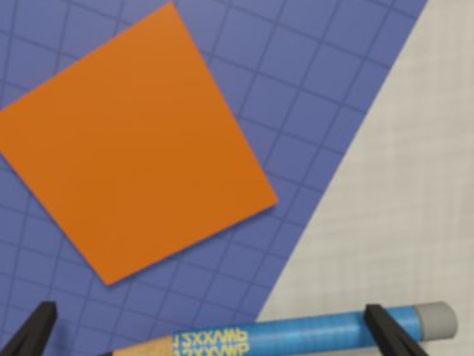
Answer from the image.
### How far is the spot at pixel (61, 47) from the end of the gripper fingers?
7.3 cm.

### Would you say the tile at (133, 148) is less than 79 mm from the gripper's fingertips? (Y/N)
Y.

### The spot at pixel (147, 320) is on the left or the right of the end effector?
I'm going with left.

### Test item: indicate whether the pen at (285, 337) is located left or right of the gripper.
Going by the photo, right.

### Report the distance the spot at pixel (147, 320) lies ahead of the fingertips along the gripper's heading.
1.0 cm more.

